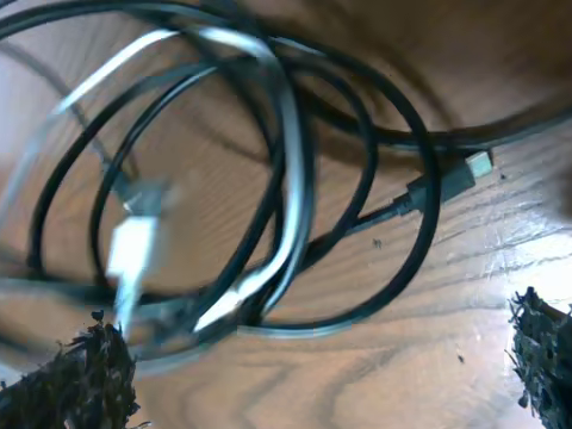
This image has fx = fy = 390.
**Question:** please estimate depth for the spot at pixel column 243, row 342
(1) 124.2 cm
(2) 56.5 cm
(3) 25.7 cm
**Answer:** (3) 25.7 cm

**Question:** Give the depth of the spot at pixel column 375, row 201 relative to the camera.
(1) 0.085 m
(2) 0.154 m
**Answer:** (2) 0.154 m

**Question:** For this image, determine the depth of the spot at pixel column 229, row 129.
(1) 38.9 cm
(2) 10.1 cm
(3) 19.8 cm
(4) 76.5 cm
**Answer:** (3) 19.8 cm

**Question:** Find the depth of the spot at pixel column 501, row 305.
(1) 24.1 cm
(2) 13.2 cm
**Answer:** (2) 13.2 cm

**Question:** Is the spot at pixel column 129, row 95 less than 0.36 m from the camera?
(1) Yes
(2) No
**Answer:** (1) Yes

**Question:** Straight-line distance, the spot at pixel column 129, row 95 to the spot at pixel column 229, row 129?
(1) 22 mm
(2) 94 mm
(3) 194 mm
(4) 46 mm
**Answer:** (2) 94 mm

